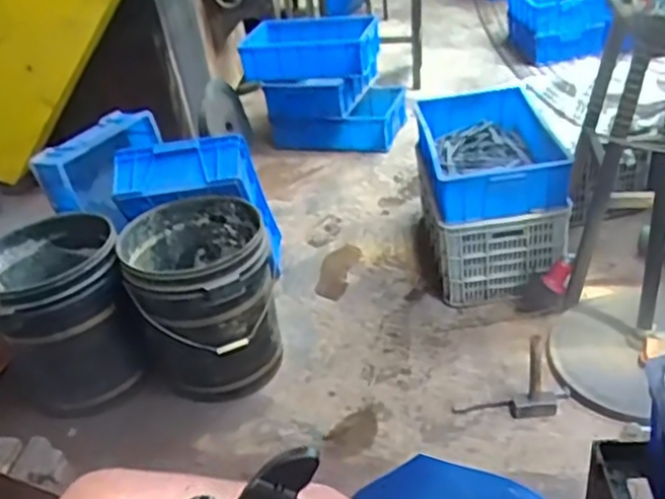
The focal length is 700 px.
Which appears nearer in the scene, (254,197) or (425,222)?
(254,197)

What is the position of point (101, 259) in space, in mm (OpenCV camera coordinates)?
(-585, 24, 1820)

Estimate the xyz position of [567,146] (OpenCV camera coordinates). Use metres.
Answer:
(0.686, -0.301, 2.020)

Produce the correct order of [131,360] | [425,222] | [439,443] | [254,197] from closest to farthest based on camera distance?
[439,443] → [131,360] → [254,197] → [425,222]

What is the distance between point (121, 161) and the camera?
80.40 inches

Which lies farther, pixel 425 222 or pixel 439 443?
pixel 425 222

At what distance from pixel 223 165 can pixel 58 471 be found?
1284 mm

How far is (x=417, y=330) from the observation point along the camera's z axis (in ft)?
6.81

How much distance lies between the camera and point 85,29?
263.5cm

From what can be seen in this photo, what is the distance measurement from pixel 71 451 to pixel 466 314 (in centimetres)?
116.7

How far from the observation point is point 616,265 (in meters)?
2.20

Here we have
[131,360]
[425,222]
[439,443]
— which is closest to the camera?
[439,443]

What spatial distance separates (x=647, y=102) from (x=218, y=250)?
1.33 meters

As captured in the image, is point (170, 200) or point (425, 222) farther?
point (425, 222)

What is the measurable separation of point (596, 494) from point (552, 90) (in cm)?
142.9

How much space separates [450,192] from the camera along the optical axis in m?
1.89

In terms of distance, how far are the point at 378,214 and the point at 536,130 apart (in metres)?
0.87

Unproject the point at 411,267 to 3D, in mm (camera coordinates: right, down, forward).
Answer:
(269, 61, 2392)

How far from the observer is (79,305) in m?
1.80

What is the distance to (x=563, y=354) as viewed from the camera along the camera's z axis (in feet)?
6.12

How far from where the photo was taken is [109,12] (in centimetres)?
261.1

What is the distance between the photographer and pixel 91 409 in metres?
1.93

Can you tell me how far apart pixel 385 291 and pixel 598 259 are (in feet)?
2.27
